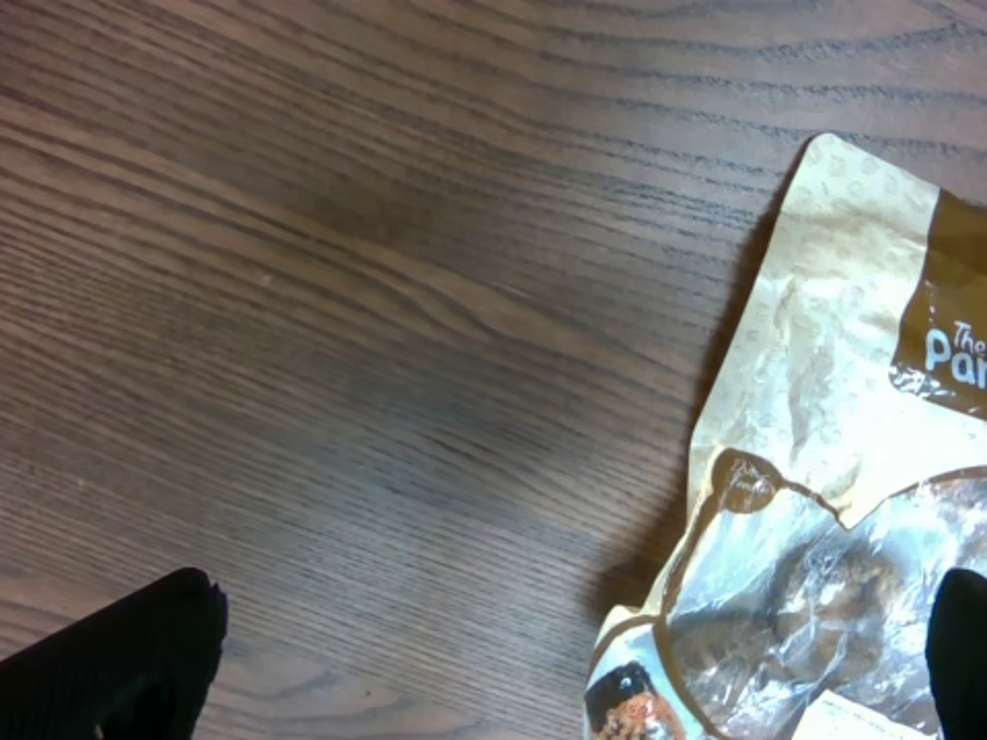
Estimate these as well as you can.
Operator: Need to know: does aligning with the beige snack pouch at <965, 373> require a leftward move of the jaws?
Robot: no
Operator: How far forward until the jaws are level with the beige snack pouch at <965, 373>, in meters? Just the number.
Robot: 0.10
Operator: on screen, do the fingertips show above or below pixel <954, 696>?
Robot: above
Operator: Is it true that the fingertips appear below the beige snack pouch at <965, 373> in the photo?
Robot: yes
